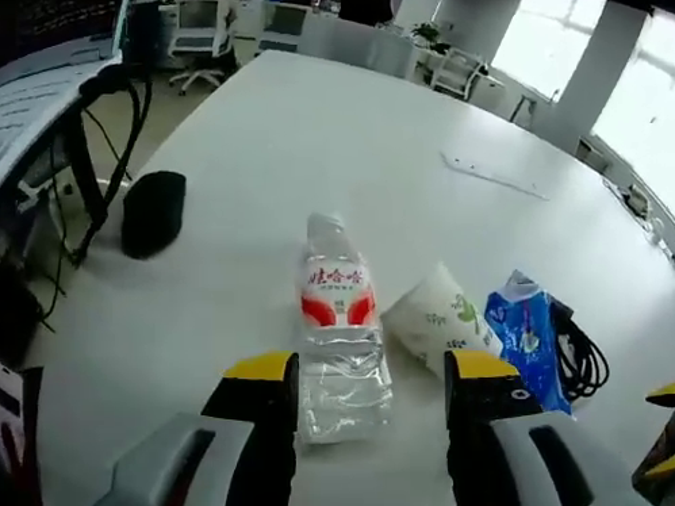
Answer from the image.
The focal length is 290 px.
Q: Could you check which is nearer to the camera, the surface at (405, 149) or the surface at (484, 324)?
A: surface at (484, 324)
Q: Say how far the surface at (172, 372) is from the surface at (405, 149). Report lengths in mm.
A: 450
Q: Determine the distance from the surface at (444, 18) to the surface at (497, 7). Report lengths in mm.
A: 1567
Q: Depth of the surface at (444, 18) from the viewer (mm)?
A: 4186
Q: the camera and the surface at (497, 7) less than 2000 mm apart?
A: no
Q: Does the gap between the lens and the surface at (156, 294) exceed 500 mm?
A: no
